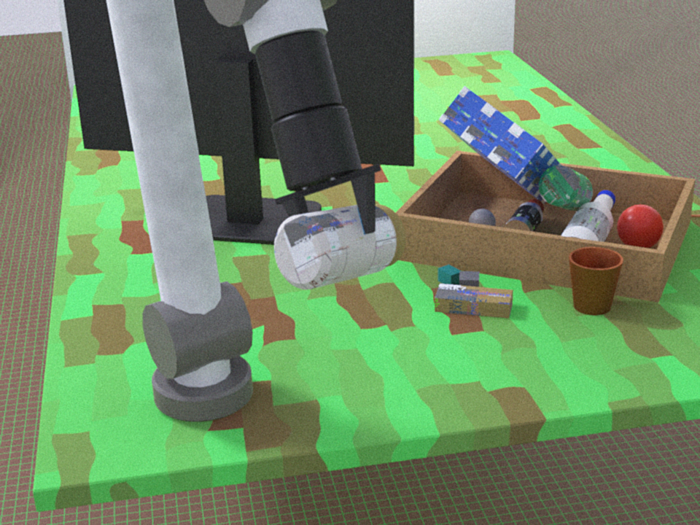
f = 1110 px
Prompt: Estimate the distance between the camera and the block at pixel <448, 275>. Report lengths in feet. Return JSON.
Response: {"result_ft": 5.3}

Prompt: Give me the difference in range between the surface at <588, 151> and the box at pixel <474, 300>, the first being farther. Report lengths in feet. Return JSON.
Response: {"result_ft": 1.9}

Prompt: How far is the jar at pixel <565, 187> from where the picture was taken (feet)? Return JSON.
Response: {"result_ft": 5.4}

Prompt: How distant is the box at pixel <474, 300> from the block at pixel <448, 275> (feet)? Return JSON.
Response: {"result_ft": 0.3}

